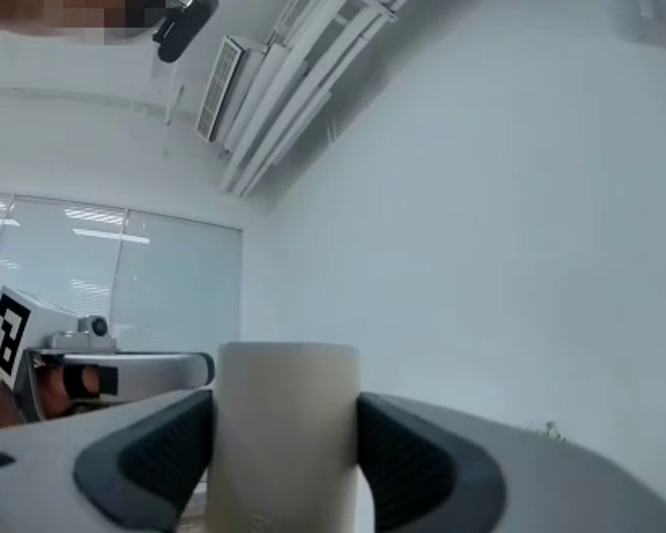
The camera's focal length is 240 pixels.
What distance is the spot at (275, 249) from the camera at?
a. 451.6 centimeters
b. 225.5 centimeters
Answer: b. 225.5 centimeters
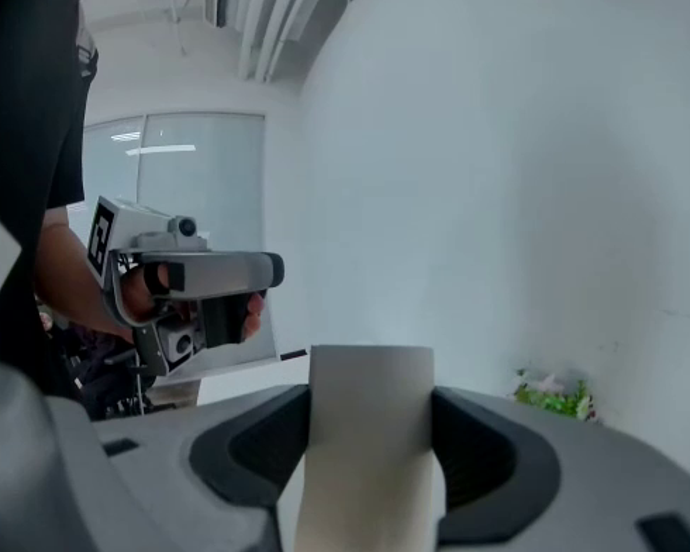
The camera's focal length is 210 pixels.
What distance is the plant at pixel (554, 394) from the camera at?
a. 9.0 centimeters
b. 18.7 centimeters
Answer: b. 18.7 centimeters
